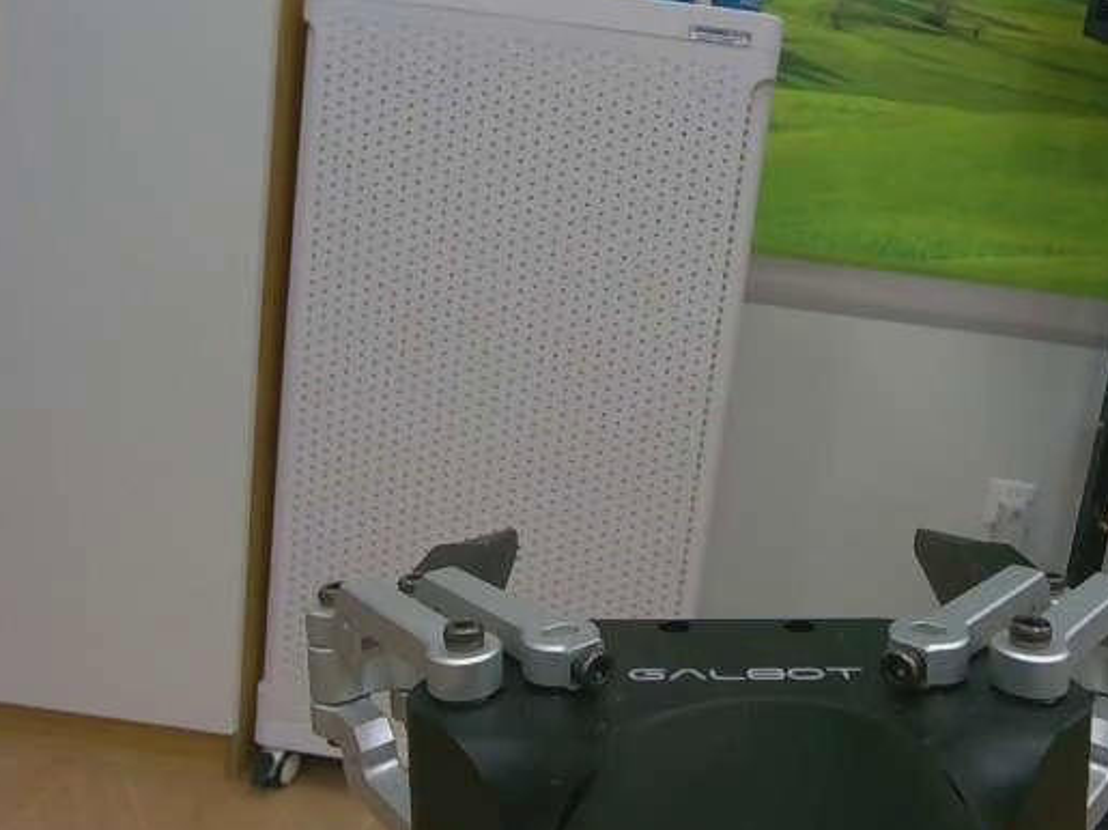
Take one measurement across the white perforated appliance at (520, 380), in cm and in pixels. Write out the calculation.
Physical size ≈ 54.0 cm
Edges: (287, 352), (724, 405)
Apparent size = √((724 - 287)² + (405 - 352)²) = 440 px
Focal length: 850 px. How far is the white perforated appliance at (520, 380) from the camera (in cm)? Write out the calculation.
Depth = focal length · physical size / apparent size = 850 · 54.0 / 440 = 104.3 cm
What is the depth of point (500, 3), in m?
0.967
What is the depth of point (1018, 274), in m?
1.457
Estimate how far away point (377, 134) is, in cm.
99.4
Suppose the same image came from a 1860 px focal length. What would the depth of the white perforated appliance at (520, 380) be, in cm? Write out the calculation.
Depth = focal length · physical size / apparent size = 1860 · 54.0 / 440 = 228.3 cm
